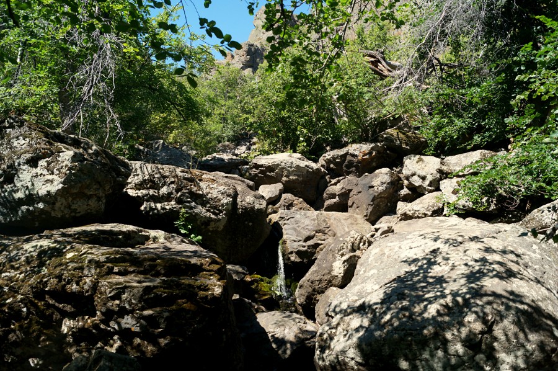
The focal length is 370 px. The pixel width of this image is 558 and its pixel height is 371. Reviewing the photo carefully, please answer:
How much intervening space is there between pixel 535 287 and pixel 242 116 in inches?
606

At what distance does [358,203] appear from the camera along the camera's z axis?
11.9m

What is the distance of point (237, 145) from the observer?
22531 millimetres

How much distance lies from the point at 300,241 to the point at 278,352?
400cm

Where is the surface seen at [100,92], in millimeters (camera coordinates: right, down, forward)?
(-4040, -2108, 8391)

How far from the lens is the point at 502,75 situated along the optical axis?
10.3 m

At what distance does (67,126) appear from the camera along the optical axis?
8.17 metres

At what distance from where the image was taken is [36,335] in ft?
14.4

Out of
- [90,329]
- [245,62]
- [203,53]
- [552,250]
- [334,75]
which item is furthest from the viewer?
[245,62]

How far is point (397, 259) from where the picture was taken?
716cm

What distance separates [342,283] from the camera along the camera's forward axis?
8.06 metres

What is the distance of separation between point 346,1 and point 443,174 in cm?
749

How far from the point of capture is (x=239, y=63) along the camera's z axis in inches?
2426

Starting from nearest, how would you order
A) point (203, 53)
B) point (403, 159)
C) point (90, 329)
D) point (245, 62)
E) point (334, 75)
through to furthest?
point (90, 329) → point (334, 75) → point (403, 159) → point (203, 53) → point (245, 62)

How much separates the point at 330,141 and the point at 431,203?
21.0ft

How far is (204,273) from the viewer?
541cm

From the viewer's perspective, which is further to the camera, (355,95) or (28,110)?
(355,95)

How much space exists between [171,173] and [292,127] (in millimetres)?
8549

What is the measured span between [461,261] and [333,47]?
4.08 m

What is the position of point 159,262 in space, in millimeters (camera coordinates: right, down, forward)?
(-1679, 1077, 5227)

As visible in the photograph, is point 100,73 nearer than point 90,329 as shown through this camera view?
No

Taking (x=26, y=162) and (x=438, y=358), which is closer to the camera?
(x=438, y=358)

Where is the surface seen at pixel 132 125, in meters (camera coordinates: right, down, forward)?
(-5.95, -2.44, 15.12)
